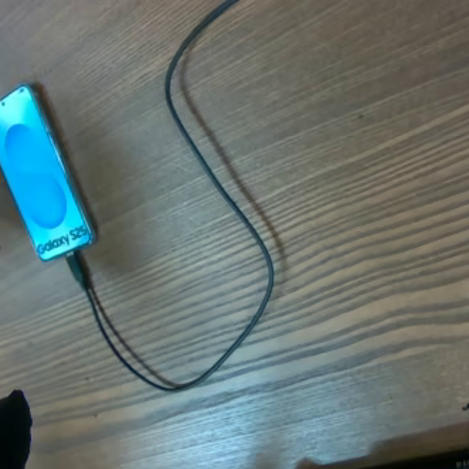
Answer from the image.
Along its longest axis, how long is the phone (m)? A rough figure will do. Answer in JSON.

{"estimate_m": 0.14}

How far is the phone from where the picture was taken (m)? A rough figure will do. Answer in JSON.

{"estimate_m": 0.40}

